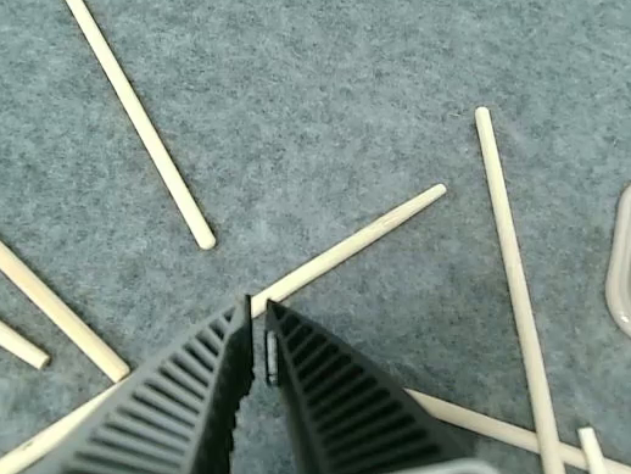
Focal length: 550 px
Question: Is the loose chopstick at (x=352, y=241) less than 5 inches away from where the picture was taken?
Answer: No.

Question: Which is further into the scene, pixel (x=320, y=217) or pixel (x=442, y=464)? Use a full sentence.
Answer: Of the two, pixel (x=320, y=217) and pixel (x=442, y=464), the farther is pixel (x=320, y=217).

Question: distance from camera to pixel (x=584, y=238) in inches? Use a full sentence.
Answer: From the viewpoint of this photo, pixel (x=584, y=238) is 7.5 inches away.

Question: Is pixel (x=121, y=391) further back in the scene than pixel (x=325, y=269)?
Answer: No.

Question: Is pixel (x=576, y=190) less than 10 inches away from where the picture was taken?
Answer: Yes.

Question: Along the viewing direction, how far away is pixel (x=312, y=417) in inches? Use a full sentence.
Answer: From the lens, pixel (x=312, y=417) is about 3.6 inches away.

